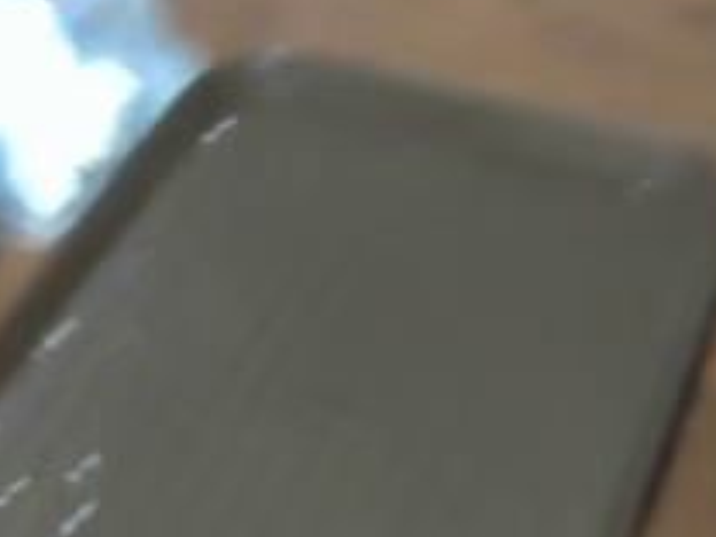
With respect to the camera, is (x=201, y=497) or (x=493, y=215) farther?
(x=493, y=215)

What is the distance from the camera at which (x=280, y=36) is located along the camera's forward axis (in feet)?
2.166

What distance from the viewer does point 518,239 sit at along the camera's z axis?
0.532m

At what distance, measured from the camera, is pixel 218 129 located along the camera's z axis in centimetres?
61.5

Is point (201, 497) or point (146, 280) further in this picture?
point (146, 280)

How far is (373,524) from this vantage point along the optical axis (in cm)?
45.0

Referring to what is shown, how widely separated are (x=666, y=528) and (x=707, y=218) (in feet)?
0.537

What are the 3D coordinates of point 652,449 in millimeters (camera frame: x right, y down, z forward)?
(121, 74, 442)

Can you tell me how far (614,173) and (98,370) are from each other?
25.8 centimetres

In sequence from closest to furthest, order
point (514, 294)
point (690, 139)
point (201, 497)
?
point (201, 497) < point (514, 294) < point (690, 139)

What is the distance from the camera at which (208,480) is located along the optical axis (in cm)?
47.9

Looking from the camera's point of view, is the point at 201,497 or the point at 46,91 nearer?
the point at 201,497

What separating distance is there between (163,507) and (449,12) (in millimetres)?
328

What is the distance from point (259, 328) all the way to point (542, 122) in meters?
0.176

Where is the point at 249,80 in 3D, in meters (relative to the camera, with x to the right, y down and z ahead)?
(-0.053, -0.099, 0.626)

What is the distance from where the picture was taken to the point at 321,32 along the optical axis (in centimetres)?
65.7

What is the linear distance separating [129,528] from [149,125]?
22.2 centimetres

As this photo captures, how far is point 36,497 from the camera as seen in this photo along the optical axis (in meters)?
0.490

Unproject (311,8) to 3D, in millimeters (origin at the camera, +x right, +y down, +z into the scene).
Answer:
(-22, -148, 672)

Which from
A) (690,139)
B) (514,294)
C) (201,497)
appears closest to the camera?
(201,497)

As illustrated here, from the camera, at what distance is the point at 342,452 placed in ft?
1.557

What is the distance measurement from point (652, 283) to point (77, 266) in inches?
10.76

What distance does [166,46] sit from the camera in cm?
63.6
